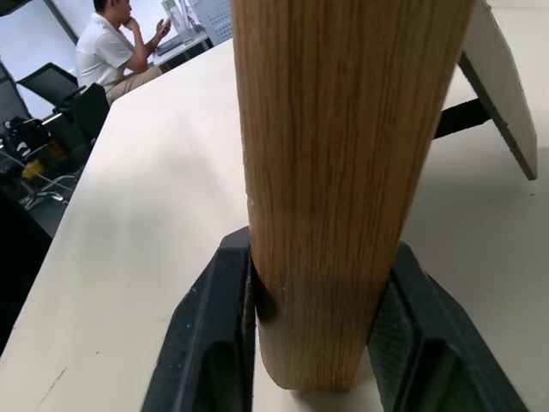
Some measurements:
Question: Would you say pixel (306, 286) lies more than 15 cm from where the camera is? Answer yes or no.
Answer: No

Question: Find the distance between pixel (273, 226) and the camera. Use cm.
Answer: 6.1 cm

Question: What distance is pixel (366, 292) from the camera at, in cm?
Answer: 6.8 cm

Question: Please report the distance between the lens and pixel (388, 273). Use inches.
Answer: 2.6 in

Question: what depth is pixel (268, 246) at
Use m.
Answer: 0.064 m

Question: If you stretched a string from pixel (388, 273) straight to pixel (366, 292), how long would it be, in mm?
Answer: 6 mm

